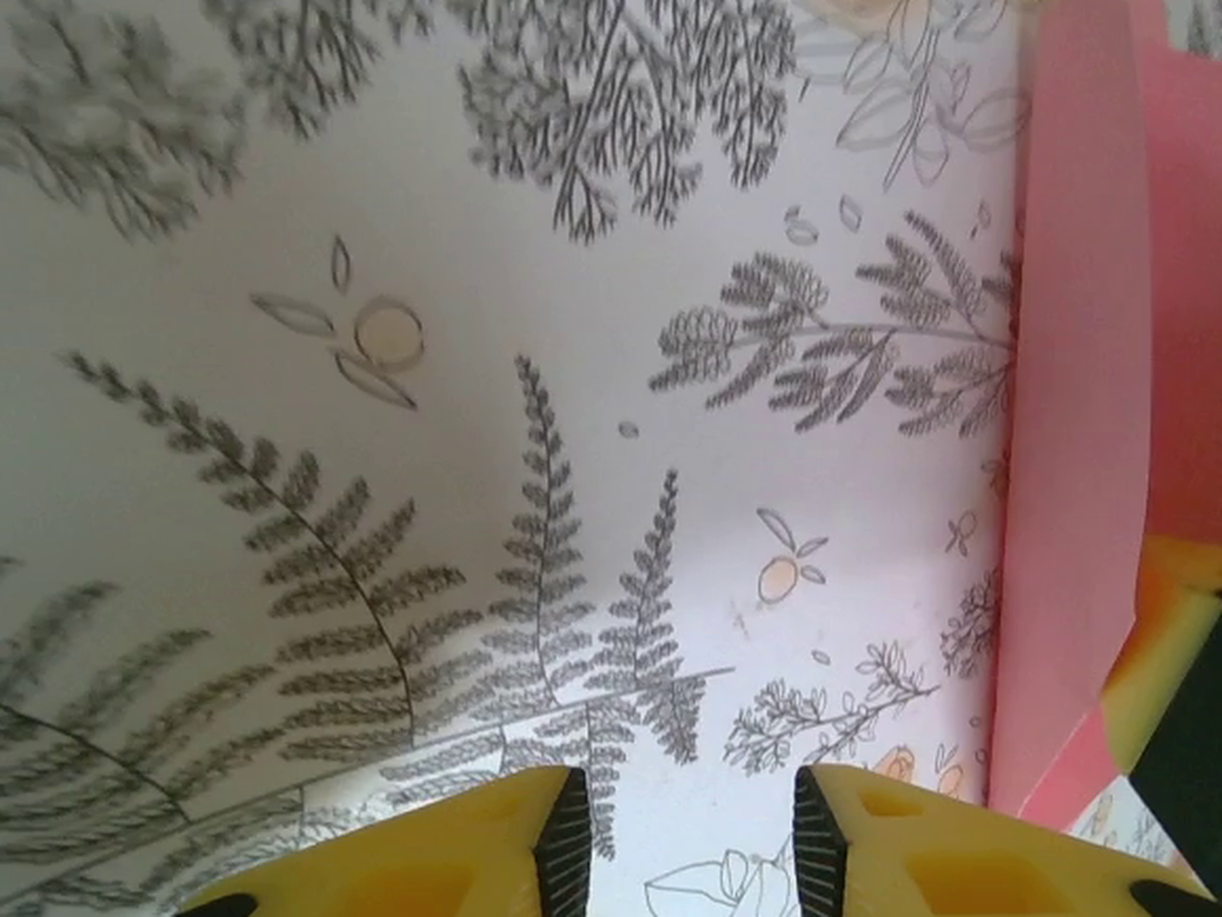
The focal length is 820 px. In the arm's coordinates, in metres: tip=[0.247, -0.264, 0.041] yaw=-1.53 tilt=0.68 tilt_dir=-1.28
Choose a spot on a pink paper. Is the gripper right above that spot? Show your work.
Pink paper: at (1083, 357)
Where the gripper would land: (567, 702)
Gap right in the picture ≈ 0.092 m
Gap up in the picture ≈ 0.042 m
Picture right, in the arm's axes = (cos(yaw), sin(yaw)) = (cos(-1.53), sin(-1.53)) = (0.041, -0.999)
Picture up, in the arm's axes = (-sin(yaw), cos(yaw)) = (0.999, 0.041)
Move = gap right * picture right + gap up * picture up = 0.092 * (0.041, -0.999) + 0.042 * (0.999, 0.041) = (0.046, -0.090) m
Goal = tip + move = (0.247, -0.264) + (0.046, -0.090) = (0.293, -0.354) m
Length of the move = sqrt(0.046^2 + (-0.090)^2) = 0.101 m
Lined up (within 0.02 m)? 0.101 >= 0.02, so no
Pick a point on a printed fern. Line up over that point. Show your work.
Printed fern: at (378, 673)
Where the gripper would land: (567, 702)
Gap right in the picture ≈ -0.025 m
Gap up in the picture ≈ 0.014 m
Picture right, in the arm's axes = (cos(yaw), sin(yaw)) = (cos(-1.53), sin(-1.53)) = (0.041, -0.999)
Picture up, in the arm's axes = (-sin(yaw), cos(yaw)) = (0.999, 0.041)
Move = gap right * picture right + gap up * picture up = -0.025 * (0.041, -0.999) + 0.014 * (0.999, 0.041) = (0.013, 0.026) m
Goal = tip + move = (0.247, -0.264) + (0.013, 0.026) = (0.260, -0.238) m
Length of the move = sqrt(0.013^2 + 0.026^2) = 0.029 m
Lined up before the move (within 0.02 m)? 0.029 >= 0.02, so no
